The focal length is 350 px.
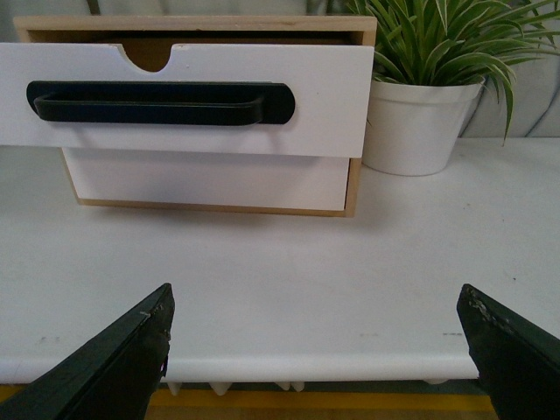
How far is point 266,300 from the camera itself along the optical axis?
1.001ft

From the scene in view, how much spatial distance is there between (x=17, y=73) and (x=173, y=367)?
0.254 m

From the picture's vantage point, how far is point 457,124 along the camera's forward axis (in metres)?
0.486

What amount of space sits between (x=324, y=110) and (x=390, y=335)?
7.10 inches

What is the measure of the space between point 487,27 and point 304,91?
12.69 inches

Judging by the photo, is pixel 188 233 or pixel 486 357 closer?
pixel 486 357

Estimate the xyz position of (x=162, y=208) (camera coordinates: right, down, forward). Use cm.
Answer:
(-14.8, -0.7, 43.8)

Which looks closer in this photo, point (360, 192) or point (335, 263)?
point (335, 263)

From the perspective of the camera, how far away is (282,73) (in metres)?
0.245

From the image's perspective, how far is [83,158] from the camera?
15.88 inches

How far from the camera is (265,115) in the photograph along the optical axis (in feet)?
0.843

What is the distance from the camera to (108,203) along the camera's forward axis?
44.1 centimetres

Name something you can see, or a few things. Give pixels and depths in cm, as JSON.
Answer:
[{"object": "drawer", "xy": [324, 97], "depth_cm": 25.1}]

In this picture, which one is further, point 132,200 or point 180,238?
point 132,200

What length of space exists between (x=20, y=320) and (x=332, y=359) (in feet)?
0.839

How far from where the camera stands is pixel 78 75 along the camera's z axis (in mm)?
263

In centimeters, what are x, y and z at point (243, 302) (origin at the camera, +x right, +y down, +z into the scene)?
(-3.2, 7.7, 30.3)

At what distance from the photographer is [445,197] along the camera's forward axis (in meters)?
0.468
